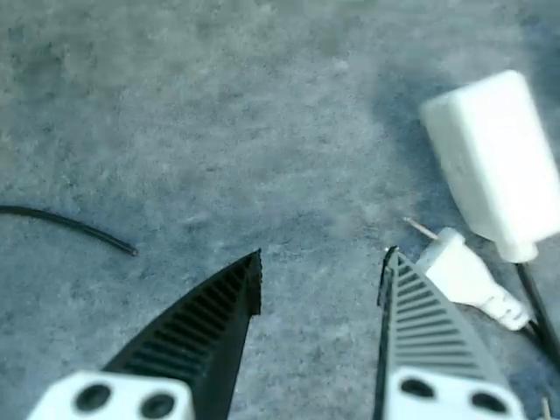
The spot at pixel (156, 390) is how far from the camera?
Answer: 74mm.
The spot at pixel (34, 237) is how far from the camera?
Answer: 170mm.
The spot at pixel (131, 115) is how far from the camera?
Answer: 162mm.
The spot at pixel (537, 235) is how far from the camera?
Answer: 130mm.
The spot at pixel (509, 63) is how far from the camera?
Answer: 140mm.
